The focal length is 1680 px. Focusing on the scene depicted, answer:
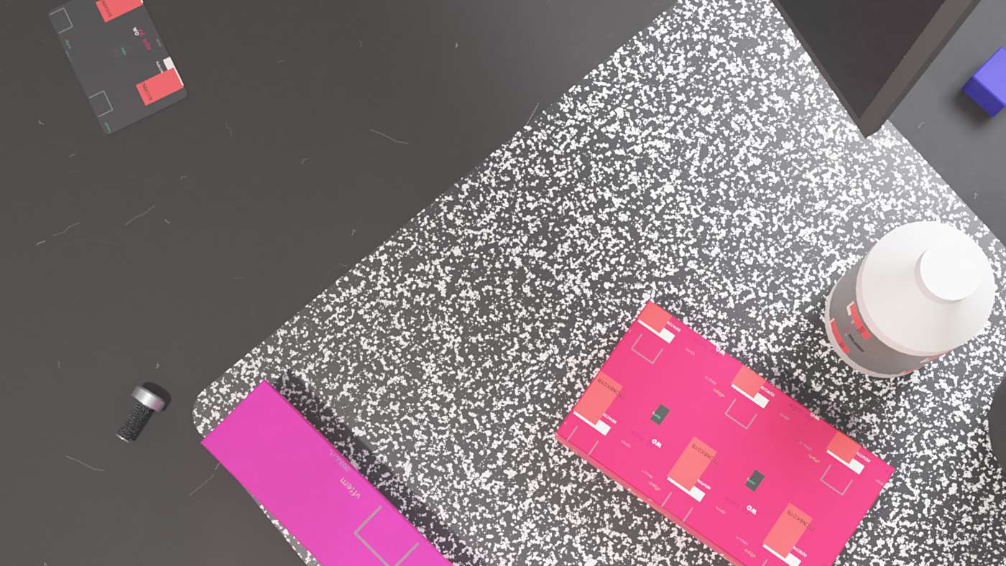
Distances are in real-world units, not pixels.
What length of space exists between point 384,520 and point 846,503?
0.25 metres

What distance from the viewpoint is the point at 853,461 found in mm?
912

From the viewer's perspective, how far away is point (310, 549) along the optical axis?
90.5 cm

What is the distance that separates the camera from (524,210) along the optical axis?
0.98 meters

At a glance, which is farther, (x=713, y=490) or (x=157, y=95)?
(x=157, y=95)

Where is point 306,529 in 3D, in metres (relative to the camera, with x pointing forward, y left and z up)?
(0.907, 0.106, -0.134)

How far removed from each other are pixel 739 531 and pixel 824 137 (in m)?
0.24

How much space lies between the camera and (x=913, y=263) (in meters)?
0.83

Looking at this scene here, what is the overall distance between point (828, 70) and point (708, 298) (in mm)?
179

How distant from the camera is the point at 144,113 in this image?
988 mm

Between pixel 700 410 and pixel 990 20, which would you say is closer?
pixel 700 410

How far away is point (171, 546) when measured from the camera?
3.097 ft

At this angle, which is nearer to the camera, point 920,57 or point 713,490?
point 920,57

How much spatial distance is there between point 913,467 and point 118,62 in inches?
20.42

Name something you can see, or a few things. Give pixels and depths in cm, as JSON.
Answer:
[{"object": "card", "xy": [118, 59], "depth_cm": 99.5}, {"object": "box", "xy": [721, 449], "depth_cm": 91.4}]

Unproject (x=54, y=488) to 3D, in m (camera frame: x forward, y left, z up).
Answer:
(0.950, 0.254, -0.116)

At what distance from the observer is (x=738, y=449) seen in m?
0.91

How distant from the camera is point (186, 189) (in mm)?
981
